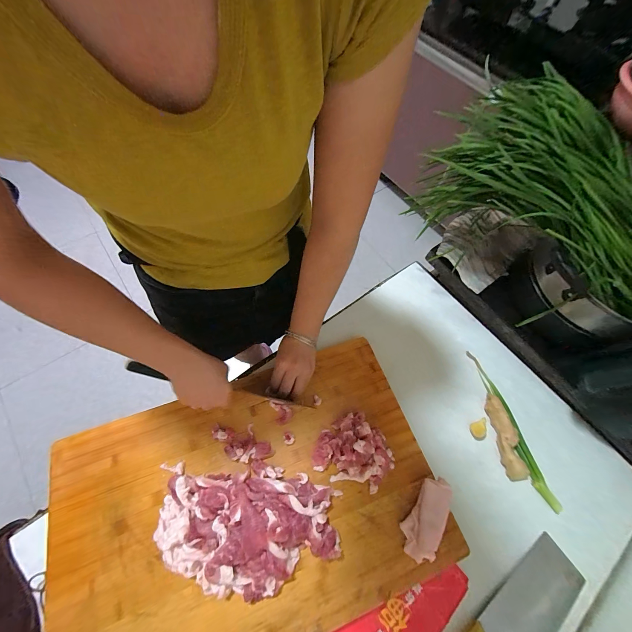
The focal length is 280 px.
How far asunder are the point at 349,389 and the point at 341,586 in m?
0.28

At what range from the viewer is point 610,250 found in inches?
16.77

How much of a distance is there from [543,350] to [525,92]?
0.45 meters

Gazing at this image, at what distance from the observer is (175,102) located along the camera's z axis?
201mm

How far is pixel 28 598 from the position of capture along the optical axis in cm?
38.6

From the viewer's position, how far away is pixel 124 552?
0.39 m

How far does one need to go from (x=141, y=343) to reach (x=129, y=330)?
21 mm

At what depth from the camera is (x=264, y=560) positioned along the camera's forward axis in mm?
373

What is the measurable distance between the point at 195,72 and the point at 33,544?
0.66 meters

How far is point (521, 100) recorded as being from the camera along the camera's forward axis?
0.45 m

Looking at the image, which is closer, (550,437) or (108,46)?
(108,46)

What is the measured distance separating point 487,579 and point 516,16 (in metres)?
1.76

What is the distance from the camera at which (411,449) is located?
1.551 feet

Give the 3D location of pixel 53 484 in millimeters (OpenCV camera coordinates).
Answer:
(-398, 256, 414)

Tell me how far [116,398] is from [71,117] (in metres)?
1.26

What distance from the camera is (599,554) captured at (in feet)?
1.46

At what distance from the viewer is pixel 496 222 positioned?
657mm

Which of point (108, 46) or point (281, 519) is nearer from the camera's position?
point (108, 46)

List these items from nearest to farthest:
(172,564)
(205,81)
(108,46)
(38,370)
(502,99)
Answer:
(108,46) → (205,81) → (172,564) → (502,99) → (38,370)

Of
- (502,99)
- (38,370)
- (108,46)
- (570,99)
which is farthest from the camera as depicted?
(38,370)

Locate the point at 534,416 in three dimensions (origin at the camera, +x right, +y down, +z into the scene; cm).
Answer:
(42.1, 19.5, 53.9)

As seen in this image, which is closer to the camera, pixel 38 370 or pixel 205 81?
pixel 205 81

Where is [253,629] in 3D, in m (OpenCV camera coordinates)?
(-0.084, 0.415, 0.363)
